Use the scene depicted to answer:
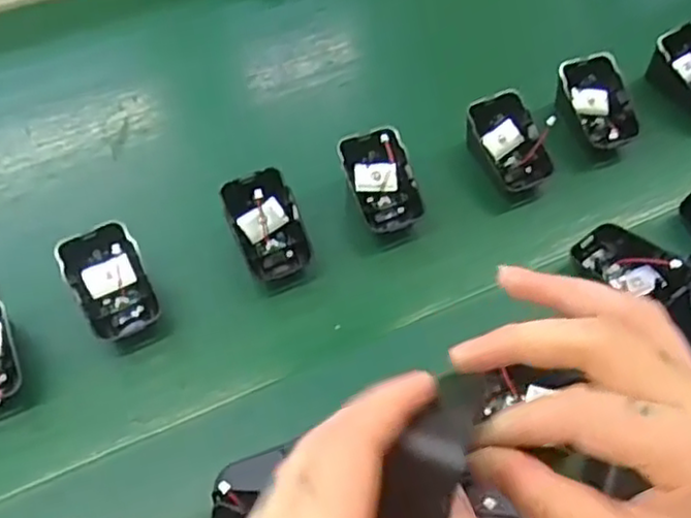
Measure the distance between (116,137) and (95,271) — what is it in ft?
0.421

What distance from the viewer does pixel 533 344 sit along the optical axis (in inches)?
9.38

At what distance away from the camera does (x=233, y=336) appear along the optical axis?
44.7cm

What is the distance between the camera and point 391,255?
47.0 cm

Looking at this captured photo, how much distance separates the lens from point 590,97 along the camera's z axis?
1.697 ft

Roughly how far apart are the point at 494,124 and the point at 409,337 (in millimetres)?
170

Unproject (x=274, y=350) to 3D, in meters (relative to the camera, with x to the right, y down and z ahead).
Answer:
(-0.044, 0.057, 0.440)

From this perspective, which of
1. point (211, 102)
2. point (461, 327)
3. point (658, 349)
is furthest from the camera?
point (211, 102)

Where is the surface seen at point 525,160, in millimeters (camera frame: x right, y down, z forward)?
(125, -69, 485)

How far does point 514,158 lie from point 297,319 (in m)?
0.192

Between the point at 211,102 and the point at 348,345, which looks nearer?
the point at 348,345

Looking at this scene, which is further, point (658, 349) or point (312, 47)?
point (312, 47)

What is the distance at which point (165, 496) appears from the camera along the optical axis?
17.41 inches

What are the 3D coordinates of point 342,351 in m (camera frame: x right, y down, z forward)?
(-0.002, 0.058, 0.438)

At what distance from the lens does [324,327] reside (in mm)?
447

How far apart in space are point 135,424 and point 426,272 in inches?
7.98

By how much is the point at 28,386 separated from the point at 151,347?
0.246 feet

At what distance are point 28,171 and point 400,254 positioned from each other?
0.899ft

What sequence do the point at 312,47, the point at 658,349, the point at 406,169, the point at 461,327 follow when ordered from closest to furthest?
the point at 658,349, the point at 461,327, the point at 406,169, the point at 312,47

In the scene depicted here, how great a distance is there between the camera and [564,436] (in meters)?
0.225

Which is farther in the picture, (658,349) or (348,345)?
(348,345)

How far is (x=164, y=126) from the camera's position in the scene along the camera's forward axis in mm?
528

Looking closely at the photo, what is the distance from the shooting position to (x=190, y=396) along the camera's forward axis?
42.5cm
